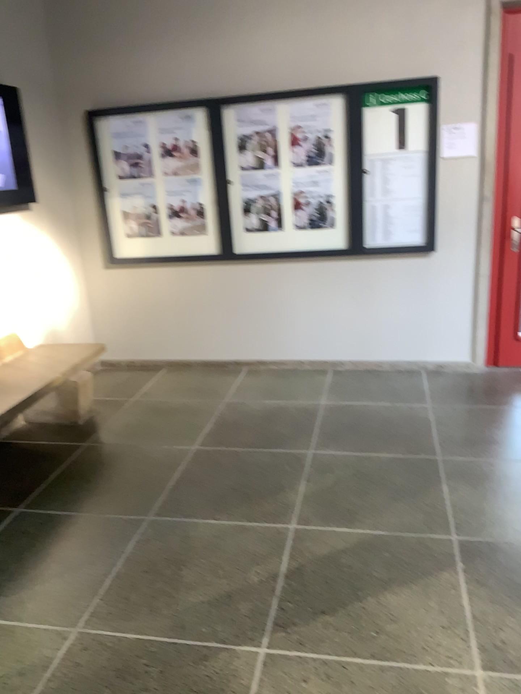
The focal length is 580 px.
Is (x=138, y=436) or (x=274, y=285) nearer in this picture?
(x=138, y=436)

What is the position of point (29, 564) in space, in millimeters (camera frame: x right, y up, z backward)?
(-968, -916, -2428)

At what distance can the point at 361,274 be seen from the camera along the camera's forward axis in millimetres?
4266

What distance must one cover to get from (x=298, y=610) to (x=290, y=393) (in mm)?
2026

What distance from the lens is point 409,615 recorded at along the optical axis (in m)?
2.03

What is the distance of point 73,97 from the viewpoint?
13.9 feet

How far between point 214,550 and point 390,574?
2.38 ft

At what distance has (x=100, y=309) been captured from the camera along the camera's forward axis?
4746 millimetres

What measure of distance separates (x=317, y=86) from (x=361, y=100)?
31cm

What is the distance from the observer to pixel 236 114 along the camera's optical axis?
4070 mm

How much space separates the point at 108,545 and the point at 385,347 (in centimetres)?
260

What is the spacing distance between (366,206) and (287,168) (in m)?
0.62

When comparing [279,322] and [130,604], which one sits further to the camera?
[279,322]

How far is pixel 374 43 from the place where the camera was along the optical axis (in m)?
3.78

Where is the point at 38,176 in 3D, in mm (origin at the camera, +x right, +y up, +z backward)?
(-1622, 1225, -4215)

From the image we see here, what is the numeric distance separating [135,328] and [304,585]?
300 cm

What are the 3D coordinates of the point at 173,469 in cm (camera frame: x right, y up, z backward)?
(-47, -67, -312)

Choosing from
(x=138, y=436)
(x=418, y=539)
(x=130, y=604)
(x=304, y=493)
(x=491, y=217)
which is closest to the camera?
(x=130, y=604)

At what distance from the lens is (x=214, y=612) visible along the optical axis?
6.88 feet

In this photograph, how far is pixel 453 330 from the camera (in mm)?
4215

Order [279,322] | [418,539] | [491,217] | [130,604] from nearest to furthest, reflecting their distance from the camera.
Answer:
[130,604] < [418,539] < [491,217] < [279,322]

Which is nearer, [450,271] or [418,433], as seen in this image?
[418,433]

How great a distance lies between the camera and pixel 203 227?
437cm
